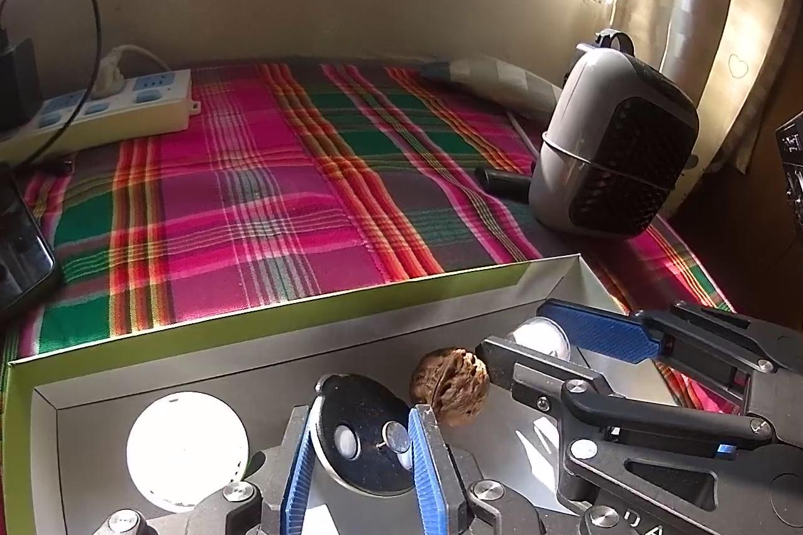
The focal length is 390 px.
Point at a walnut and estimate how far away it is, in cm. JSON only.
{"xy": [450, 380], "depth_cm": 13.0}
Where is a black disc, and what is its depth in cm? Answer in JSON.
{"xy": [356, 402], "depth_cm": 11.5}
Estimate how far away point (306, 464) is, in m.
0.096
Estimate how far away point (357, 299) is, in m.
0.132
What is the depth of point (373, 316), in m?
0.143
